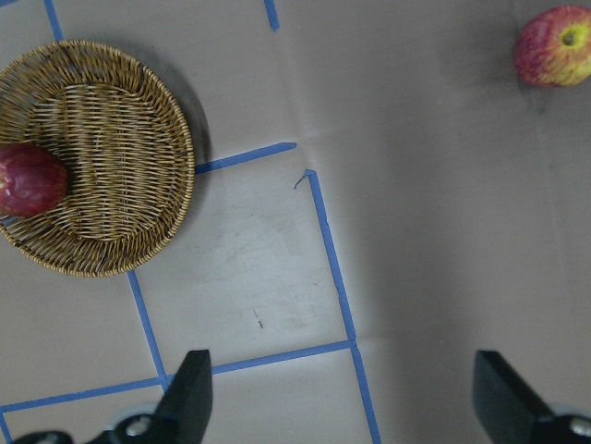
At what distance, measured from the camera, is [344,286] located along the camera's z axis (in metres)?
0.483

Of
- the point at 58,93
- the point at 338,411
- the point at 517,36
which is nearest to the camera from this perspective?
the point at 517,36

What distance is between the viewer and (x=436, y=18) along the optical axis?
42.9cm

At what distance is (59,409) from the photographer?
54.4cm

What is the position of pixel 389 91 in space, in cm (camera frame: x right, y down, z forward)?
(8.8, -13.4, 44.4)

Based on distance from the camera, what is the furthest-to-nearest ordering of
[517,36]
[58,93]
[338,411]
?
[338,411]
[58,93]
[517,36]

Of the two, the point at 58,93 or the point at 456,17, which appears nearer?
the point at 456,17

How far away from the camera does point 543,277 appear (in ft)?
1.517

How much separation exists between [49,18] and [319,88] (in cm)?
30.3

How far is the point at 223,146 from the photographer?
1.539 ft

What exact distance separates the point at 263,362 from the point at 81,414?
0.817 ft

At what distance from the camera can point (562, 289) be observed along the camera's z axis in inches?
18.22

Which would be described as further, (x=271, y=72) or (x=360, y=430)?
(x=360, y=430)

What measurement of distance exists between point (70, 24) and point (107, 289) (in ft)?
0.976

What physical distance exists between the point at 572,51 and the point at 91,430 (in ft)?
2.208

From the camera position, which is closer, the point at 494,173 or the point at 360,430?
the point at 494,173

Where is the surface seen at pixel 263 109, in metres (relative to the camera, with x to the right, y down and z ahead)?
(-0.043, -0.119, 0.458)

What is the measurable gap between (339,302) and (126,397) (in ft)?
0.958

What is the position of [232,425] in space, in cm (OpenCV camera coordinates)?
(-8.7, 24.9, 52.5)

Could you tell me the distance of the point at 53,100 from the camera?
1.536 ft

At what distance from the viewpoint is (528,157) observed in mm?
443

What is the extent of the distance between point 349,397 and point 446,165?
286mm

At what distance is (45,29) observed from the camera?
1.529ft
